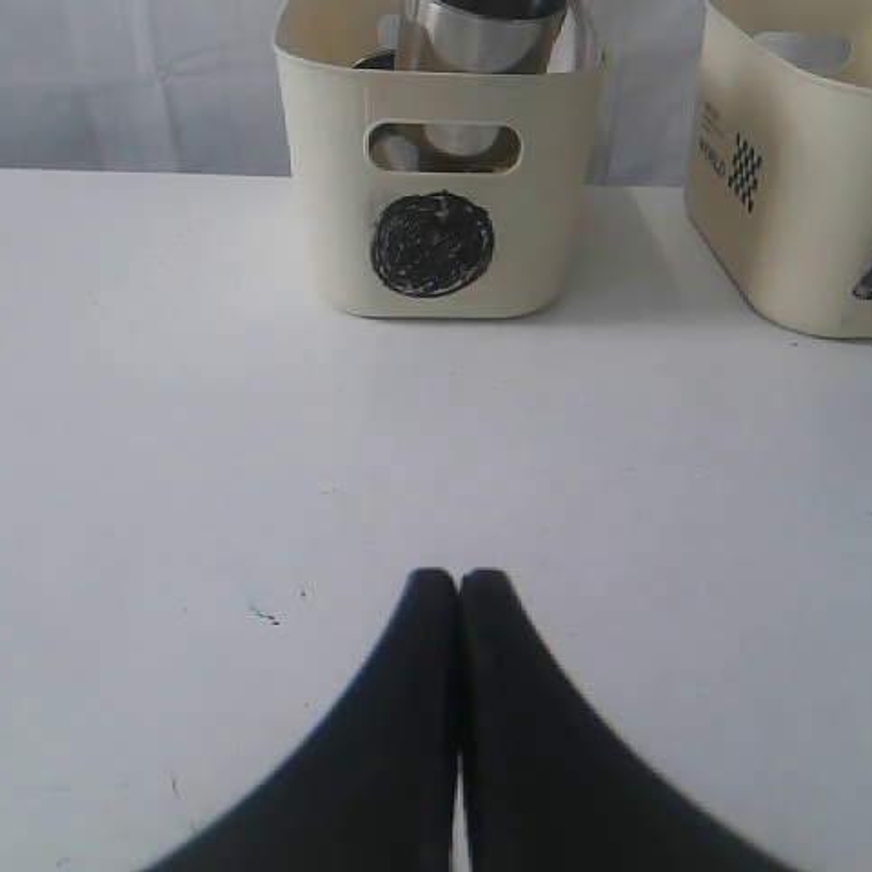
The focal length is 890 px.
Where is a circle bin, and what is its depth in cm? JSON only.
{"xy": [406, 240], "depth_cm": 47.8}
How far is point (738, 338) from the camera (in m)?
0.514
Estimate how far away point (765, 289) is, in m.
0.518
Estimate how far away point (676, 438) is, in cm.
43.4
